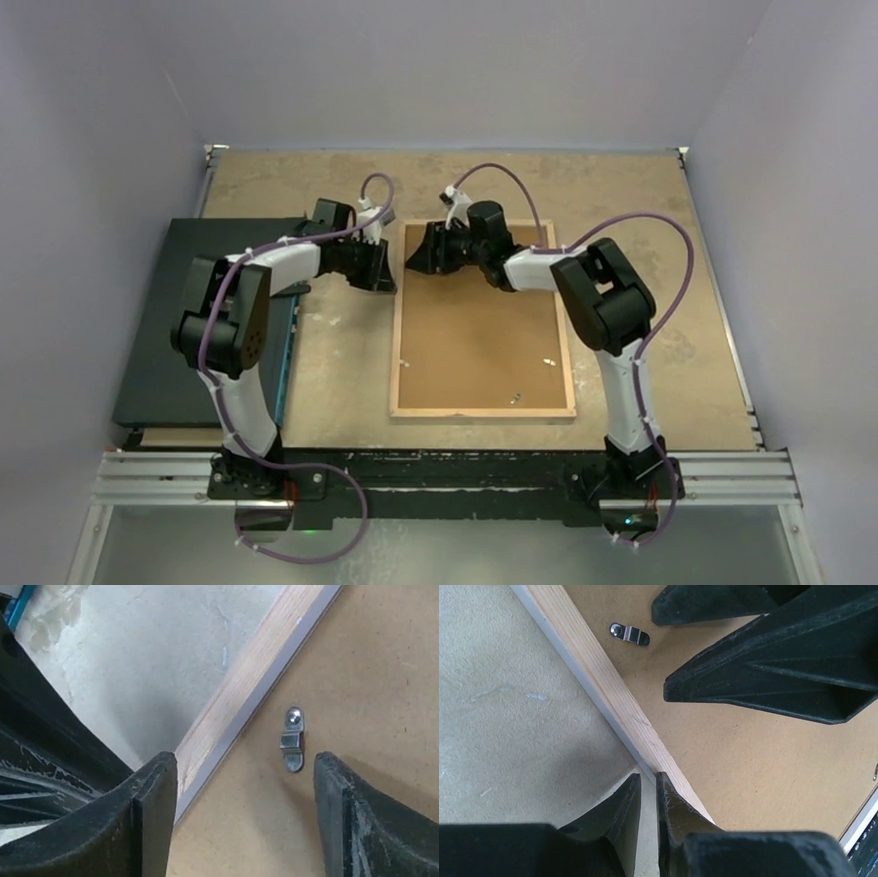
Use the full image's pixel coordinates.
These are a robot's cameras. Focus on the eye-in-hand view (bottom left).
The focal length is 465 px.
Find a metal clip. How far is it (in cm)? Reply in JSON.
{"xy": [291, 740], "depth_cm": 16.3}
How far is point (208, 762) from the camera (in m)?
0.179
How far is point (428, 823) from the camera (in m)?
0.089
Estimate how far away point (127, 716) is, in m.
0.236
